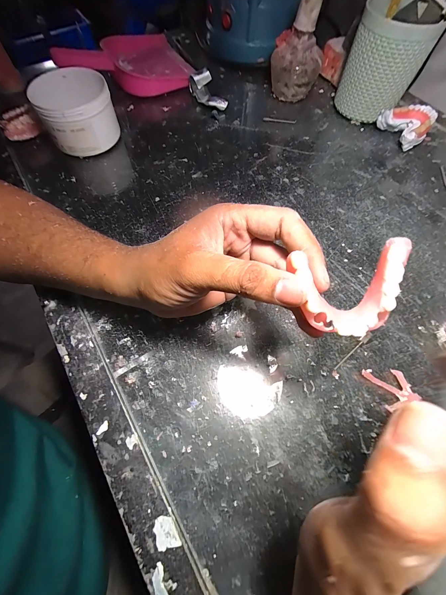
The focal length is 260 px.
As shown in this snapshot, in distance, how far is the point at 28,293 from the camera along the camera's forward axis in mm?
1173

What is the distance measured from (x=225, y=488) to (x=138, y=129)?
1.485 feet

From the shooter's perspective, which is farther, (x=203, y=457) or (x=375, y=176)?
(x=375, y=176)

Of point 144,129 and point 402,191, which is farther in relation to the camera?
point 144,129

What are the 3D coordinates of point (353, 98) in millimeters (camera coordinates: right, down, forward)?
(183, -281, 370)

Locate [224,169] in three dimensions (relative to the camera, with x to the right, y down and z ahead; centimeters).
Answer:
(0.2, -16.9, 34.1)

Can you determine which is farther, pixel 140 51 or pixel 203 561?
pixel 140 51

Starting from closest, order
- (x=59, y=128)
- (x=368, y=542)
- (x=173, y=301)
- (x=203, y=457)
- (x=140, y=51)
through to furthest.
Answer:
1. (x=368, y=542)
2. (x=173, y=301)
3. (x=203, y=457)
4. (x=59, y=128)
5. (x=140, y=51)

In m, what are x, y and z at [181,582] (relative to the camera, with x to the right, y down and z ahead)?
(-0.028, 0.191, 0.169)

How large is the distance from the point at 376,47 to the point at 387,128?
10.2cm

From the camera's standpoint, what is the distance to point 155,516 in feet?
0.60

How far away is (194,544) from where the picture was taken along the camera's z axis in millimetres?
177

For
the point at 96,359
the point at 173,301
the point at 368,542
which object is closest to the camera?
the point at 368,542

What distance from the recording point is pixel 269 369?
23.2 cm

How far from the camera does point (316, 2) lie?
32.2 centimetres

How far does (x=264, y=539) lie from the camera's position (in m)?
0.18

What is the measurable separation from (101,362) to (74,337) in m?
0.04

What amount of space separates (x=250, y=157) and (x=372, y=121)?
198 mm

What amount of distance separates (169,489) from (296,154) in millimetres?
407

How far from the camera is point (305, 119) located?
1.300 feet

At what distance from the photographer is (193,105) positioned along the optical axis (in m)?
0.41

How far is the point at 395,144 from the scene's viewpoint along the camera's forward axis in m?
0.38

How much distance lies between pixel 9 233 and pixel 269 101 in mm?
420
